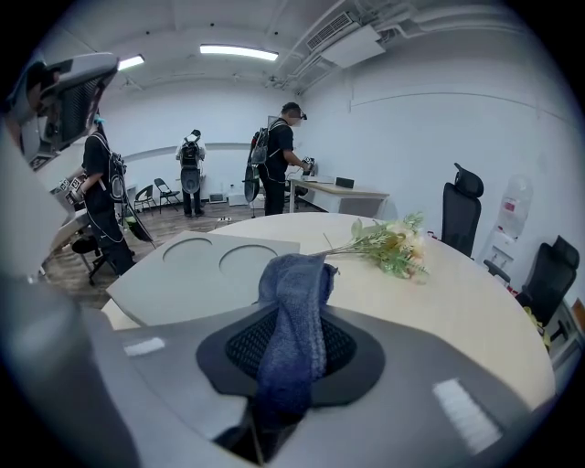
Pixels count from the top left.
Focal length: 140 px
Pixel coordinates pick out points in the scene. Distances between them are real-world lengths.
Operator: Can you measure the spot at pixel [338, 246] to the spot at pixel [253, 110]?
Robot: approx. 4.15 meters
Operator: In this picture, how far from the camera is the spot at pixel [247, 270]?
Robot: approx. 0.18 meters
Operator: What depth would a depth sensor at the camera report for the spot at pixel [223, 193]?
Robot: approx. 3.58 meters
